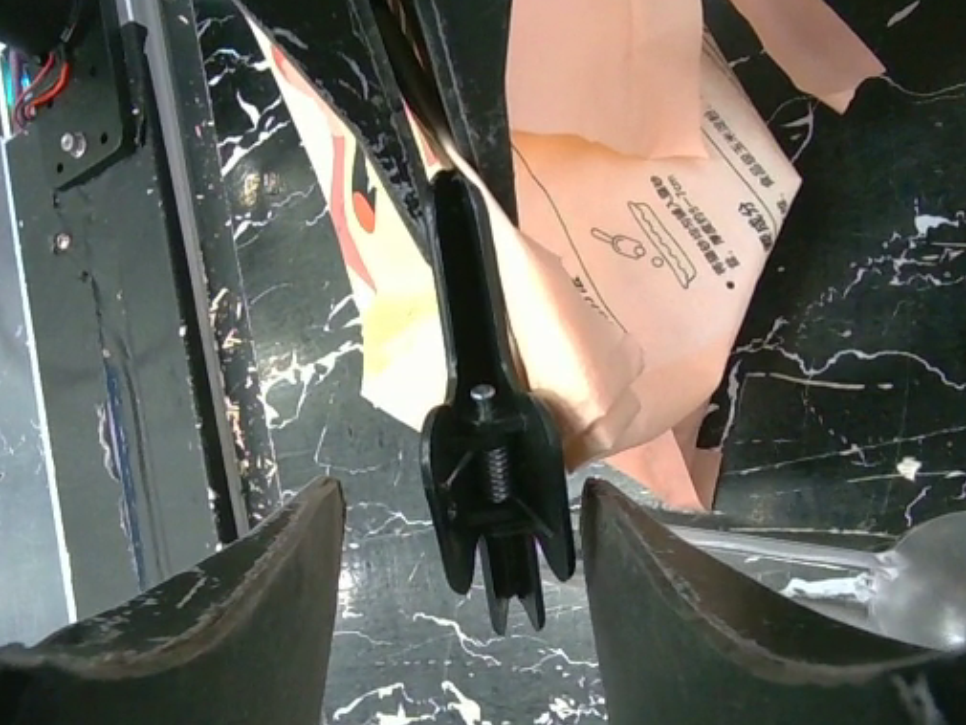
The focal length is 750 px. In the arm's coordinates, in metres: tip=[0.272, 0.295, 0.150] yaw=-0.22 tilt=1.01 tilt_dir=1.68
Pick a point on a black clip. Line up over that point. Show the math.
Black clip: at (490, 448)
Where the gripper would land: (465, 501)
Error right in the picture ≈ 0.012 m
Error up in the picture ≈ 0.011 m
Picture right, in the arm's axes = (cos(yaw), sin(yaw)) = (cos(-0.22), sin(-0.22)) = (0.976, -0.218)
Picture up, in the arm's axes = (-sin(yaw), cos(yaw)) = (0.218, 0.976)
Move = error right * picture right + error up * picture up = 0.012 * (0.976, -0.218) + 0.011 * (0.218, 0.976) = (0.014, 0.008) m
Target = tip + move = (0.272, 0.295) + (0.014, 0.008) = (0.286, 0.303) m
Length of the move = sqrt(0.014^2 + 0.008^2) = 0.016 m
Already lined up (within 0.02 m)? 0.016 < 0.02, so yes
